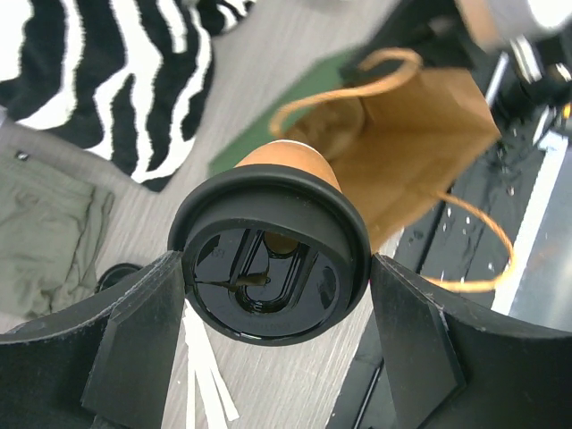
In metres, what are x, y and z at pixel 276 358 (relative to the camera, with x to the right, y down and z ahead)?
(-0.015, 0.205, 0.504)

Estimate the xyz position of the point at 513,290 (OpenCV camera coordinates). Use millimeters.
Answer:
(316, 103, 485)

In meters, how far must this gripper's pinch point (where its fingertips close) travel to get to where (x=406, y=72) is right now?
0.152

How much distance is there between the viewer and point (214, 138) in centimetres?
56.7

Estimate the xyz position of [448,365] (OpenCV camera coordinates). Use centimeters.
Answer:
(3.5, 3.2, 7.5)

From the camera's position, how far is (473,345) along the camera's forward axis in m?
0.066

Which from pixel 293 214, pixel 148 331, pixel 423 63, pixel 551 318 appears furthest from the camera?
pixel 551 318

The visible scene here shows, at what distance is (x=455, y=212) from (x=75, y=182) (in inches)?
22.59

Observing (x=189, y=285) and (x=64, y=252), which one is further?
(x=64, y=252)

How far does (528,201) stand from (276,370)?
436mm

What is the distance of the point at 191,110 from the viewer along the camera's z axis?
551 mm

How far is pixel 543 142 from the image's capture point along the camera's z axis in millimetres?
508

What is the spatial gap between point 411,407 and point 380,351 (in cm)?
43.6

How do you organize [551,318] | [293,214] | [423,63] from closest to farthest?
[293,214] → [423,63] → [551,318]

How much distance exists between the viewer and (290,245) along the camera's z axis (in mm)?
137

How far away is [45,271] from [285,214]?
0.556 m

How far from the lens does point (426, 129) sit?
0.344 meters

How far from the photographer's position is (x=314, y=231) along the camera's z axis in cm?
12.8

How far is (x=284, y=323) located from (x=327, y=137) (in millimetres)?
360

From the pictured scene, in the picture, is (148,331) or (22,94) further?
(22,94)

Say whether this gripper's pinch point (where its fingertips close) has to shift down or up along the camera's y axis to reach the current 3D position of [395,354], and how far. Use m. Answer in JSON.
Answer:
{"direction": "down", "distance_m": 0.025}

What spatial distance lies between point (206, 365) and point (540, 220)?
0.524 metres

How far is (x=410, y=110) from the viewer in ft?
1.125

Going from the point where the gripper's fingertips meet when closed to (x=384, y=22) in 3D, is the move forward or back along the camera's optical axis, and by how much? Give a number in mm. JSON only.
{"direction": "forward", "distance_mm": 58}

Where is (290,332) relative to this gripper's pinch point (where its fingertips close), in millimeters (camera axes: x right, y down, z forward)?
(5, 32, 3)

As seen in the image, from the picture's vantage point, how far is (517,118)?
510 mm

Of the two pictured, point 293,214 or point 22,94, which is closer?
point 293,214
